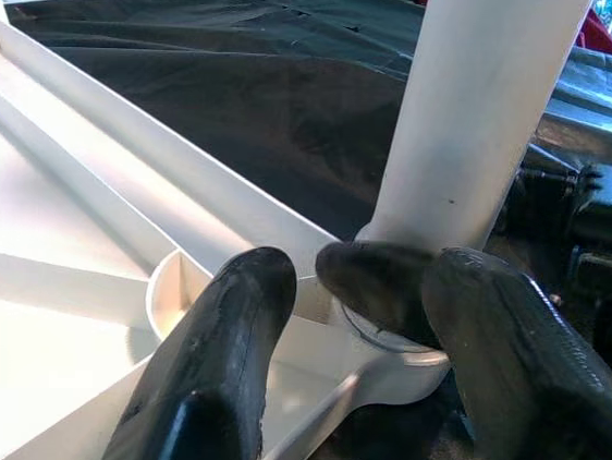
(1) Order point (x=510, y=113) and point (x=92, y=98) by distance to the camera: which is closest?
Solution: point (x=510, y=113)
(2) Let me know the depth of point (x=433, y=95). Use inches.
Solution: 4.3
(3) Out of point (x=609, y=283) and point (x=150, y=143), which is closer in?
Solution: point (x=609, y=283)
